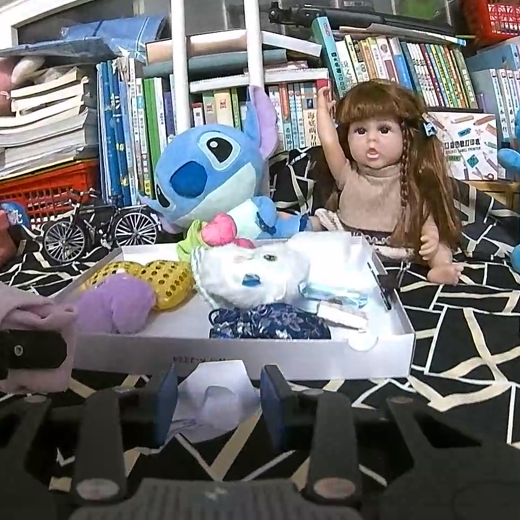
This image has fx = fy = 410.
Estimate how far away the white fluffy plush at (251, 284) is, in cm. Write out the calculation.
Actual span ≈ 4.8 cm
Opposite edges: (250, 249), (252, 307)
Span in the image = sqrt((252 - 250)^2 + (307 - 249)^2) = 58 px
Distance = focal length * actual span / span in the image = 410 * 4.8 / 58 = 33.9 cm
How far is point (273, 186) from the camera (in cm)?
57.5
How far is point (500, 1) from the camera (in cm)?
41.2
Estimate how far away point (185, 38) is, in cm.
54.9
